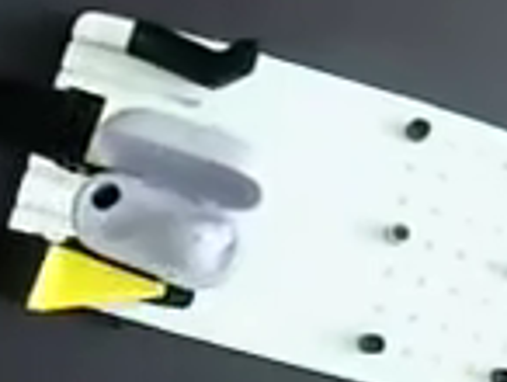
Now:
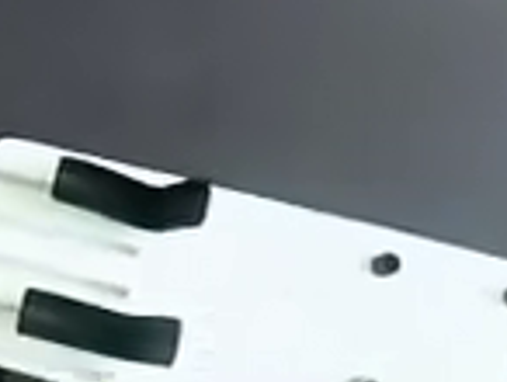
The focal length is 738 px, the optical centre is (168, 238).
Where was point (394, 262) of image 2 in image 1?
[424, 128]
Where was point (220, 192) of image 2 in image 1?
[269, 58]
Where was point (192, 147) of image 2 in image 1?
[250, 25]
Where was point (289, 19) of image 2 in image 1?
out of view
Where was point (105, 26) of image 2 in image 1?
out of view
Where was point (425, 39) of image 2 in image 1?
out of view
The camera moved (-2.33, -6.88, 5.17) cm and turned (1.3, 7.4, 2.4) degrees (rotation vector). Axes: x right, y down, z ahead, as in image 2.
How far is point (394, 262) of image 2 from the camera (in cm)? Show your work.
In image 1: (424, 128)
Lens distortion: too large to triangulate
Depth by eye ≈ 34.8 cm
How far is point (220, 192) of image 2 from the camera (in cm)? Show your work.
In image 1: (269, 58)
Lens distortion: too large to triangulate
Depth by eye ≈ 35.2 cm
